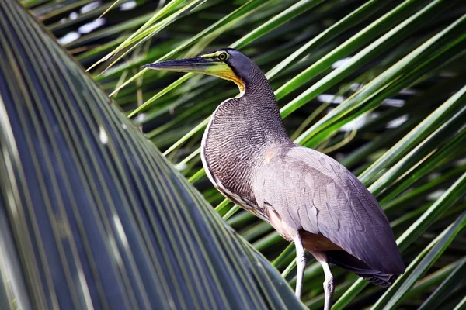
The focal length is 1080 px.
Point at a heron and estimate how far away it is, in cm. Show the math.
Position in the image: (288, 178)
Edges: (183, 60), (384, 285)
Size in pixels = sqrt((384 - 183)^2 + (285 - 60)^2) = 302 px
Actual size: about 48.0 cm
Depth = focal length * actual size / size in pixels = 1080 * 48.0 / 302 = 171.7 cm
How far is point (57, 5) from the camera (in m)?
2.102
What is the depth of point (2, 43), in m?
1.046
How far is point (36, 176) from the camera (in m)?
1.007
